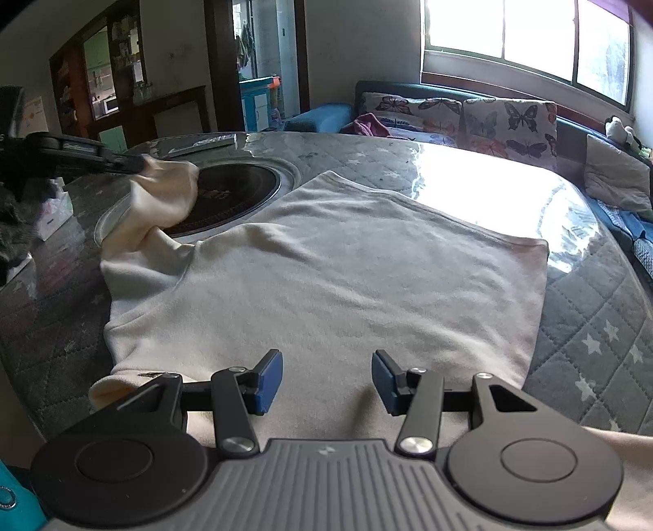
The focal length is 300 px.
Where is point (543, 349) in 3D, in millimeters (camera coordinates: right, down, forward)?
(158, 49, 177)

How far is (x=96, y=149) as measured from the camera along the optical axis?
7.42 inches

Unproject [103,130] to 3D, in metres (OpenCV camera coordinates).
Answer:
(-2.129, -1.455, 2.038)

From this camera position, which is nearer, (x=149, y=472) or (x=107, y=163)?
(x=149, y=472)

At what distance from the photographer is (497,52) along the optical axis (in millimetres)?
1666

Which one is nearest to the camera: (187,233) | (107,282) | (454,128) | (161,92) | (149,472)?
(149,472)

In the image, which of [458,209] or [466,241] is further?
[458,209]

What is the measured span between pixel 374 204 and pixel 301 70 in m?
1.981

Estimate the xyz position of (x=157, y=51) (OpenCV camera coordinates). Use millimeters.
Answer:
(-1451, -1983, 1722)

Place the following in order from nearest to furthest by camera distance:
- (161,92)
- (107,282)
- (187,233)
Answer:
(107,282)
(187,233)
(161,92)

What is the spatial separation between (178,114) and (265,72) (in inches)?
72.08

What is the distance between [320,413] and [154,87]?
116.85 inches

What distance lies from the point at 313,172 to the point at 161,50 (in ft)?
8.572

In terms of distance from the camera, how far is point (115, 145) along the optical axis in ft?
8.067

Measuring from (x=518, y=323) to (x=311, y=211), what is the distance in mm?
227

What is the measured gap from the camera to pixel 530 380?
0.161 meters

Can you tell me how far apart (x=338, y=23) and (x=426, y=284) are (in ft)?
6.808

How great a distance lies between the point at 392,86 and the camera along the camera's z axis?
5.147 feet

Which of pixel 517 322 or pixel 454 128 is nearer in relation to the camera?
pixel 517 322

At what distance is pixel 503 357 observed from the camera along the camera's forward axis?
0.167 m

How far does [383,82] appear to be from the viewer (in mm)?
1588

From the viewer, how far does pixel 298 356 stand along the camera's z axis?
0.181 meters

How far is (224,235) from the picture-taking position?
26.1 cm
